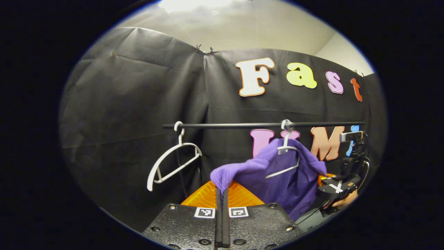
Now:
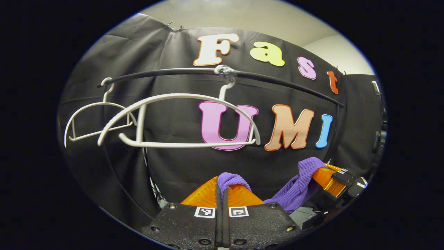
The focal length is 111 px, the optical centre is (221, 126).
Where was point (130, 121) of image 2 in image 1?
[197, 152]
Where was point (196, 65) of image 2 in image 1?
[243, 96]
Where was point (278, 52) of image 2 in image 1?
[309, 72]
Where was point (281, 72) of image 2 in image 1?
[315, 93]
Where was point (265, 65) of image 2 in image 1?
[301, 89]
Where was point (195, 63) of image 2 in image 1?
[241, 93]
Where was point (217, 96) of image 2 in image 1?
[266, 124]
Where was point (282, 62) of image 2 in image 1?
[315, 83]
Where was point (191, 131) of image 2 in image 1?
[244, 155]
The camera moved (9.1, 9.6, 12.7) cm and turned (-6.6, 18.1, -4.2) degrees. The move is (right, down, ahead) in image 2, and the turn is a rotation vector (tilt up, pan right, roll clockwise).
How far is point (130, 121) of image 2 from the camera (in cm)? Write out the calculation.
Match in image 1: (197, 152)
Lens distortion: too large to triangulate
Depth ≈ 36.0 cm
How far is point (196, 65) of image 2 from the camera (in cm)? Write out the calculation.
Match in image 1: (243, 96)
Lens distortion: too large to triangulate
Depth ≈ 54.8 cm
